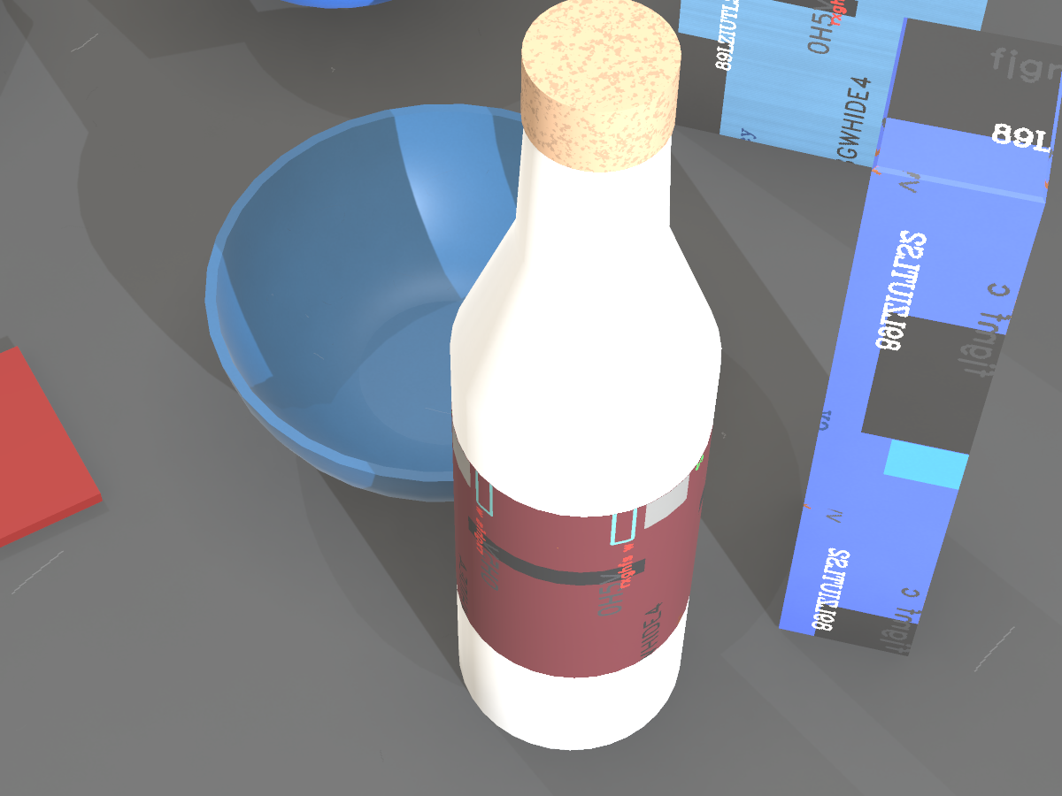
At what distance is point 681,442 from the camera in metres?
0.500

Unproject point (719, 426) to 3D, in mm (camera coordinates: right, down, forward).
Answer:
(55, 8, 663)

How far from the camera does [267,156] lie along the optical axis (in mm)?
720

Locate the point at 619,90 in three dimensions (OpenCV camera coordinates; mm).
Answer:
(16, -57, 426)

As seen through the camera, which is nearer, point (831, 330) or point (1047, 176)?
point (1047, 176)

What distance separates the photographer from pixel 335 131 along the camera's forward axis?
664mm

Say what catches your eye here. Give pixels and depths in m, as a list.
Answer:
- box [922, 324]: 0.504 m

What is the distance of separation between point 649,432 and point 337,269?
0.692 feet

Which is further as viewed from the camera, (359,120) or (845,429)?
(359,120)

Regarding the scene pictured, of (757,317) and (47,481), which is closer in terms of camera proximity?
(47,481)

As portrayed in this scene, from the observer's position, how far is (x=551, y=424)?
0.486 meters

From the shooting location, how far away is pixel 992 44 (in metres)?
0.488

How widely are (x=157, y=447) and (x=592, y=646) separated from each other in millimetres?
164

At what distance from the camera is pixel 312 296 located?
673mm

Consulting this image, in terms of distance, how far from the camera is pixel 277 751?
0.602m

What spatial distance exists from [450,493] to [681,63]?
0.177m

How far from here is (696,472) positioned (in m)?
0.520

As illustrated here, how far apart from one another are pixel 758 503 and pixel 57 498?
0.197m
